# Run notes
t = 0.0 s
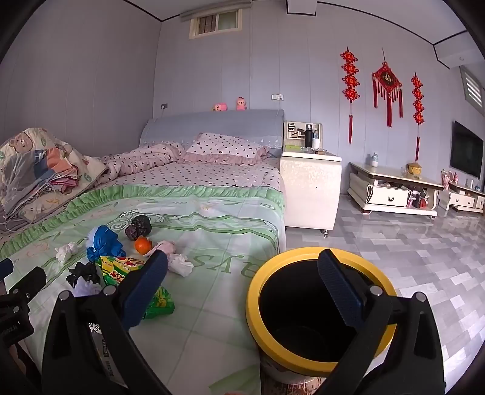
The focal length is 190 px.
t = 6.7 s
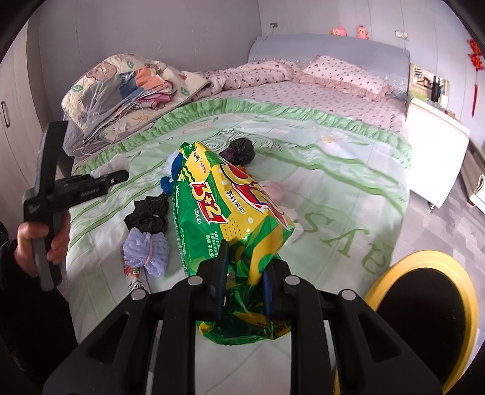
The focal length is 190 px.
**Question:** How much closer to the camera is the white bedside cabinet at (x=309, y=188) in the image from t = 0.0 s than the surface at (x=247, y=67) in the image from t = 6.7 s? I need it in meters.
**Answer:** 0.24

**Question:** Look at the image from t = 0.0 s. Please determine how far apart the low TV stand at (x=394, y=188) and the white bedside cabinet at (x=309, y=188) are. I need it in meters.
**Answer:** 1.19

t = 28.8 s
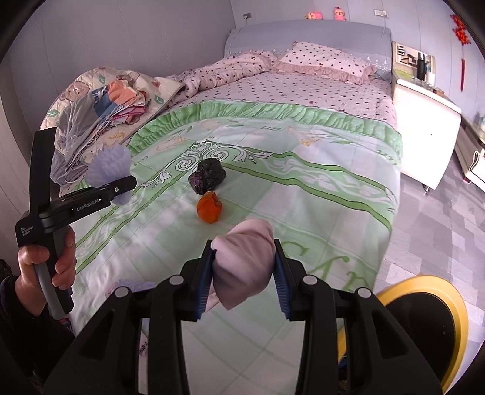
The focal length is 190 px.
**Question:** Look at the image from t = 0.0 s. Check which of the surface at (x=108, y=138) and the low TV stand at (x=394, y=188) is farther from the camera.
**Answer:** surface at (x=108, y=138)

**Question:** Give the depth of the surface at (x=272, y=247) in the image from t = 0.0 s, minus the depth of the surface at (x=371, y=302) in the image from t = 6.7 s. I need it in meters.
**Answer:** 0.32

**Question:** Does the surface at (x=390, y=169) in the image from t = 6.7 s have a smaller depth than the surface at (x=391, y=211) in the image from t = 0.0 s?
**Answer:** Yes

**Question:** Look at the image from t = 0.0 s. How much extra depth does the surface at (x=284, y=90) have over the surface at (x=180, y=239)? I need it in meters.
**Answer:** 1.62

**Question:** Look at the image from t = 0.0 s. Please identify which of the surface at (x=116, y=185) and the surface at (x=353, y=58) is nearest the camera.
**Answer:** surface at (x=116, y=185)

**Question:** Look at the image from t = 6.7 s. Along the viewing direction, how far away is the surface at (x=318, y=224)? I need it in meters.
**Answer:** 0.26

